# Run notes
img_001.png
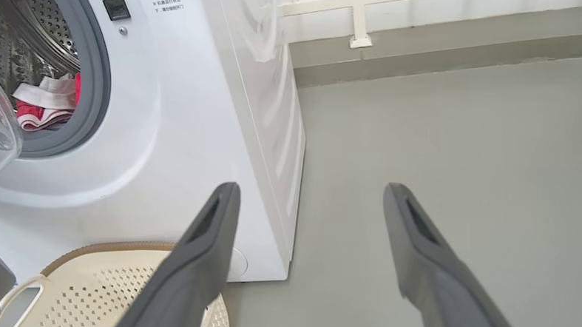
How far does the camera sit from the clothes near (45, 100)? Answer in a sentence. The z-distance from the camera to the clothes near (45, 100) is 52.9 centimeters.
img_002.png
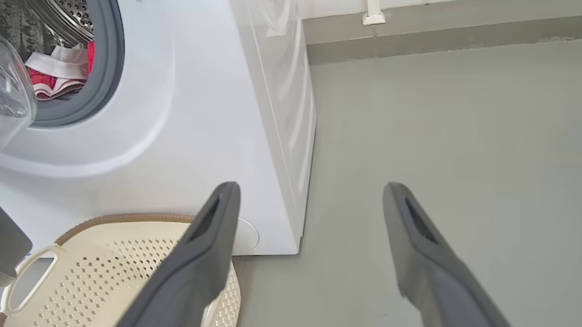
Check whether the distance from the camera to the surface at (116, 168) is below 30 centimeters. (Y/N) N.
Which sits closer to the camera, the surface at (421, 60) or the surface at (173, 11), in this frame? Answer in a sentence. Of the surface at (421, 60) and the surface at (173, 11), the one in front from the camera's view is the surface at (173, 11).
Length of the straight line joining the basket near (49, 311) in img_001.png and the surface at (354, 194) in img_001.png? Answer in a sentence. In the real scene, the basket near (49, 311) in img_001.png and the surface at (354, 194) in img_001.png are separated by 54.2 centimeters, point to point.
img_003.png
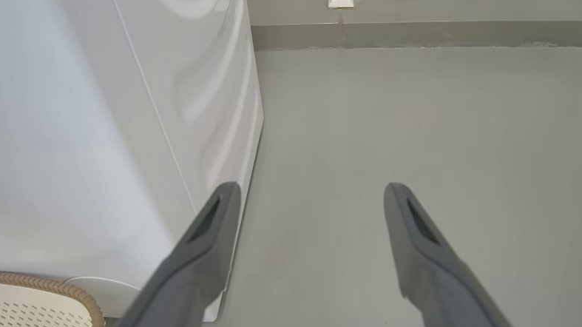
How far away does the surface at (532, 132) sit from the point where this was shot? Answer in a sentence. Along the camera's viewing axis, the surface at (532, 132) is 66.7 centimeters out.
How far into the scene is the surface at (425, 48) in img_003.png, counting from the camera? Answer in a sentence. The camera's distance to the surface at (425, 48) in img_003.png comes out to 90.8 centimeters.
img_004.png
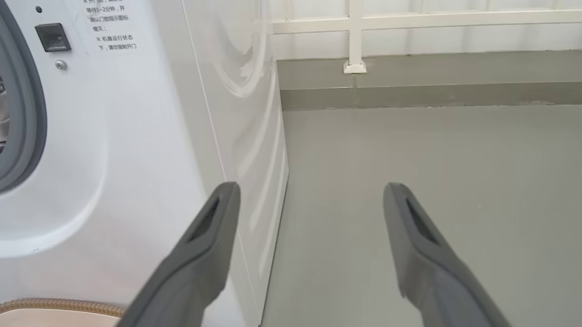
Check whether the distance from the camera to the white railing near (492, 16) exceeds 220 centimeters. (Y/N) N.
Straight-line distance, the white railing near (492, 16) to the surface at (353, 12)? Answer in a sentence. From the white railing near (492, 16) to the surface at (353, 12) it is 39.8 centimeters.
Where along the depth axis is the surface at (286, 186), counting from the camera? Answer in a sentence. The surface at (286, 186) lies at roughly 80.6 centimeters from the camera.
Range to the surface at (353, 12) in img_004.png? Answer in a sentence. The estimated depth of the surface at (353, 12) in img_004.png from the camera is 100.0 centimeters.
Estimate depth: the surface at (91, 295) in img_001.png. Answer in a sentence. The surface at (91, 295) in img_001.png lies at roughly 60.2 centimeters from the camera.
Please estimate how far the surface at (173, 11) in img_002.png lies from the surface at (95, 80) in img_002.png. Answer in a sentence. The surface at (95, 80) in img_002.png lies at a distance from the surface at (173, 11) in img_002.png of about 15.4 centimeters.
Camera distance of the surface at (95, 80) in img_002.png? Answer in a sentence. Seen from the camera, the surface at (95, 80) in img_002.png lies at a depth of 43.6 centimeters.
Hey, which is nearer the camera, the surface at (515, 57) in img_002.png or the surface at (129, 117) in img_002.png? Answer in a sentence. Between the surface at (129, 117) in img_002.png and the surface at (515, 57) in img_002.png, the nearer to the camera turns out to be the surface at (129, 117) in img_002.png.
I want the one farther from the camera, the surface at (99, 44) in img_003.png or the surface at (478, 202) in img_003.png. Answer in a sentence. Depth comparison of the surface at (99, 44) in img_003.png and the surface at (478, 202) in img_003.png: the farther is the surface at (478, 202) in img_003.png.
